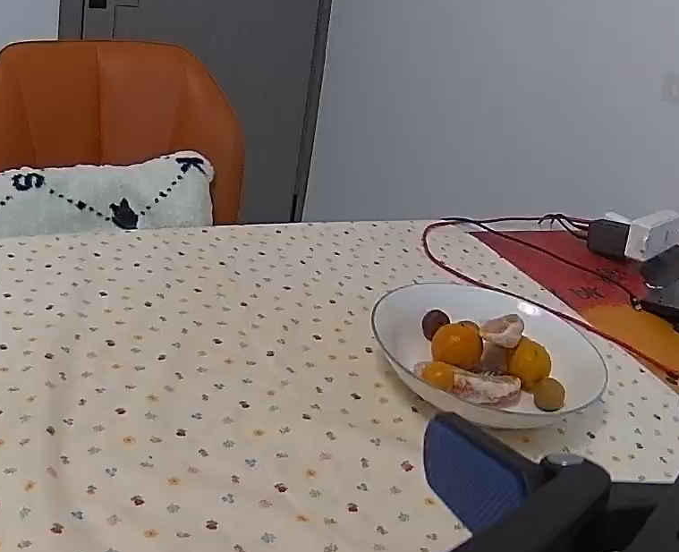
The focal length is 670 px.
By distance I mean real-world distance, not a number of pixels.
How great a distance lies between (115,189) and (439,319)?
2.102ft

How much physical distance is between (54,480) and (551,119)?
1291 millimetres

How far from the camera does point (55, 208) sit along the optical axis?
928 millimetres

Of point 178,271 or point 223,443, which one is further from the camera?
point 178,271

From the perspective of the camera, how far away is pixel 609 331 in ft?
2.328

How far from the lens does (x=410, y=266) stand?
769 millimetres

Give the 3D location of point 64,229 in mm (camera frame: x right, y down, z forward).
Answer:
(-408, -70, 933)

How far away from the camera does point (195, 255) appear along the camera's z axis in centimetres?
69.6

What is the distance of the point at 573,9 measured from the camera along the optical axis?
1.276 metres

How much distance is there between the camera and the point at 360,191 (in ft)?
6.931

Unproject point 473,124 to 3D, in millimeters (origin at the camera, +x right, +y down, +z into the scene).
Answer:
(343, -370, 1615)

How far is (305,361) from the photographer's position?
545mm

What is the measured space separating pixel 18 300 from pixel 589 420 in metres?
0.512

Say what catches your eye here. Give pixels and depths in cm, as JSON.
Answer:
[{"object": "white cushion", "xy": [67, 204], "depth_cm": 94.3}, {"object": "white bowl", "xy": [569, 328], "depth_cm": 60.1}, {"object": "orange chair", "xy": [106, 127], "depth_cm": 110.2}]

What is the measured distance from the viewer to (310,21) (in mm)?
2176

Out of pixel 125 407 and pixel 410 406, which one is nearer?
pixel 125 407

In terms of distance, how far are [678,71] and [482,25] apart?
0.585 m

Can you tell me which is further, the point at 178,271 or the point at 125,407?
the point at 178,271
